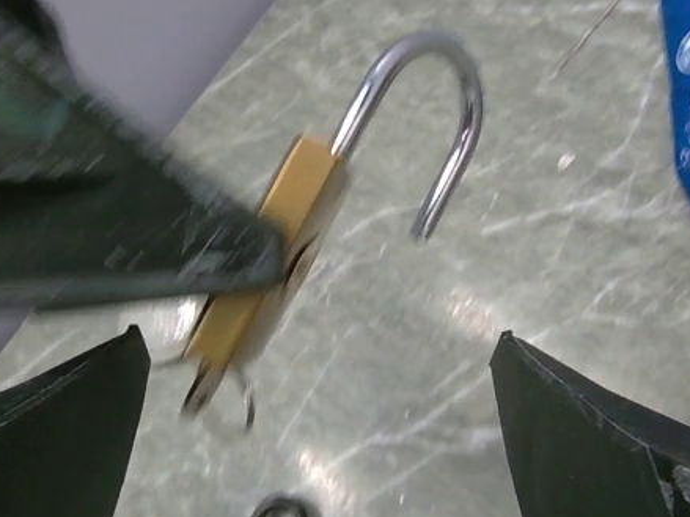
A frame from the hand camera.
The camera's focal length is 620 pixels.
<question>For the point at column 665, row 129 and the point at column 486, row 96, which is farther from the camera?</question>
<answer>The point at column 486, row 96</answer>
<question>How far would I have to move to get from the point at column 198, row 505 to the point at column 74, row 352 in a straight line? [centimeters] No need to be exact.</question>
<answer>Approximately 19 centimeters</answer>
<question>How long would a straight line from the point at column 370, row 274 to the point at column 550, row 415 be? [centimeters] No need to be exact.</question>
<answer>Approximately 32 centimeters</answer>
